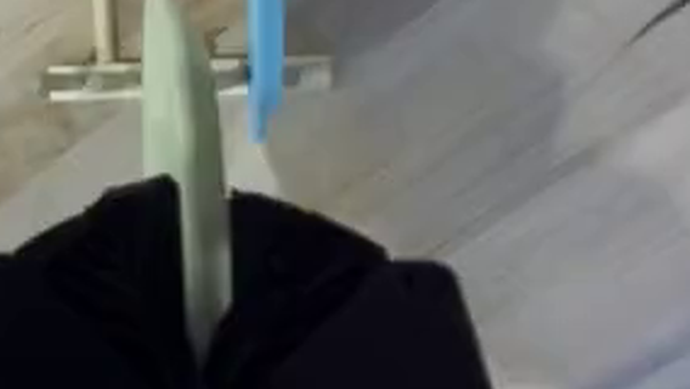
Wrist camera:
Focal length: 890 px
The point at (x=295, y=40) — depth in mm?
about 390 mm
need distance the point at (x=662, y=23) to the point at (x=564, y=35)
Report lengths in mm.
about 37 mm
Tell me the distance between the camera and the point at (x=487, y=27). Report lengths in mm.
about 387 mm
Tell me the distance between the camera and the point at (x=533, y=314). Report lengths in mm.
about 406 mm
What is the depth value of the point at (x=351, y=49) in mm?
about 390 mm
How far back from the lens is the point at (x=662, y=23) in mm?
about 385 mm
Where along the depth axis is the point at (x=664, y=232), counting from the camera in mm?
about 398 mm
